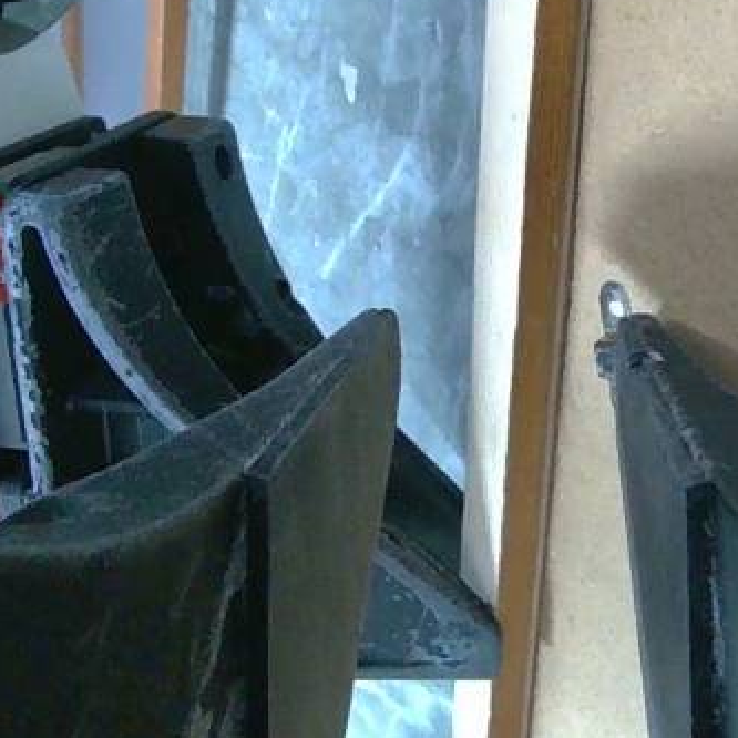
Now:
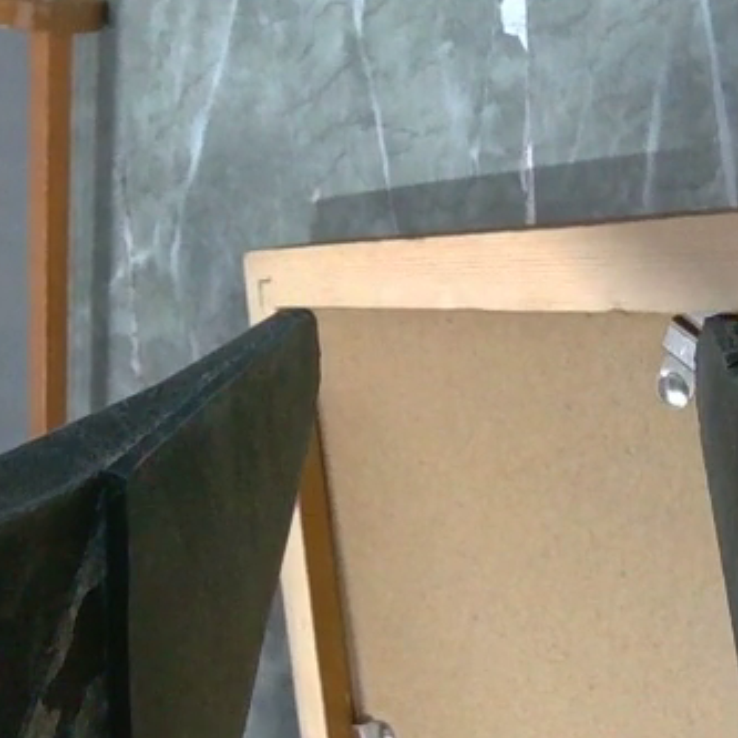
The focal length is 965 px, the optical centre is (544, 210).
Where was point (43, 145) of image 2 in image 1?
out of view
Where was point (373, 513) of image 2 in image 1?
out of view
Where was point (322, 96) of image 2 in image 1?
out of view
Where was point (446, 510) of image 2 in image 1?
out of view
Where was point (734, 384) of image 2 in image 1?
on the gripper
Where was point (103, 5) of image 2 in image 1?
out of view
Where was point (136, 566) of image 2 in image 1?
on the gripper
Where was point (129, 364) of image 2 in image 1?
out of view
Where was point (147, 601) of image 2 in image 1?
on the gripper
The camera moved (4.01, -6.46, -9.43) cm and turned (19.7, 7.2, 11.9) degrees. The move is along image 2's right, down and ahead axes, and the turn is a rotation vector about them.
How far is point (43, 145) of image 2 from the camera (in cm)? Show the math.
Same point in image 1: out of view, so can't triangulate
Depth by eye ≈ 35.0 cm
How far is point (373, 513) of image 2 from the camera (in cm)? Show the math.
Same point in image 1: out of view, so can't triangulate
Depth by eye ≈ 23.4 cm
